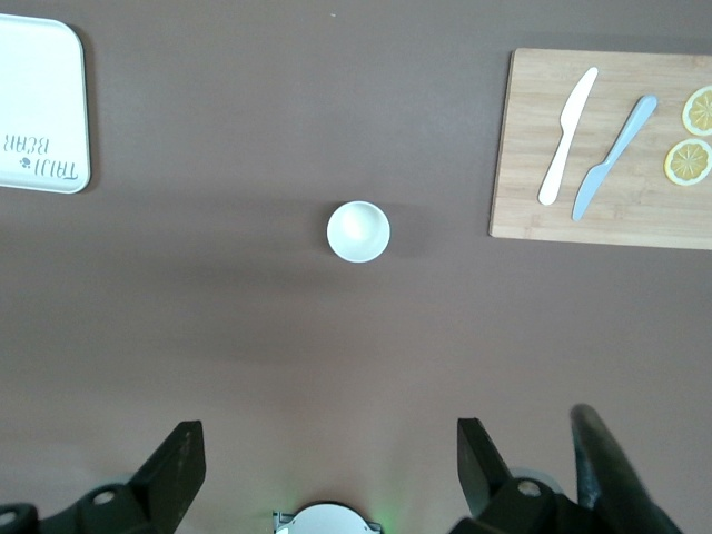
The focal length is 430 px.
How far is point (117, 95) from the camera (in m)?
0.58
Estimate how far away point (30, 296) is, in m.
0.66
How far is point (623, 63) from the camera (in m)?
0.54
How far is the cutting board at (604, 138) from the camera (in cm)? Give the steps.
Physical size ≈ 24.3 cm
Opposite edges: (600, 243), (609, 53)
Size in the image = √((609 − 600)² + (243 − 53)²) = 190 px
Depth = focal length × physical size ÷ size in the image = 430 × 24.3 ÷ 190 = 55.0 cm
